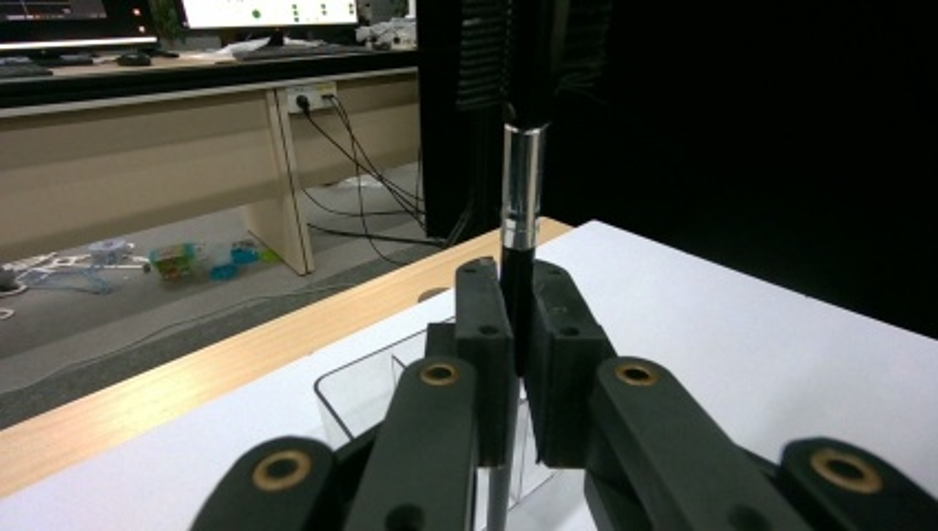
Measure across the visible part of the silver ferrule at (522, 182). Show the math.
True span ≈ 2.2 cm
Edge pixels: (519, 249), (525, 132)
Span in pixels = sqrt((525 - 519)^2 + (249 - 132)^2) = 117 px
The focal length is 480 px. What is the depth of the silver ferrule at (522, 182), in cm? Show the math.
Depth = focal length * true span / span in pixels = 480 * 2.2 / 117 = 9.0 cm
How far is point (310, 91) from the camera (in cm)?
152.9
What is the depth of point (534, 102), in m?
0.08
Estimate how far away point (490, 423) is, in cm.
8.5
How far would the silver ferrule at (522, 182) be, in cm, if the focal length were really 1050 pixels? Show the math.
Depth = focal length * true span / span in pixels = 1050 * 2.2 / 117 = 19.7 cm
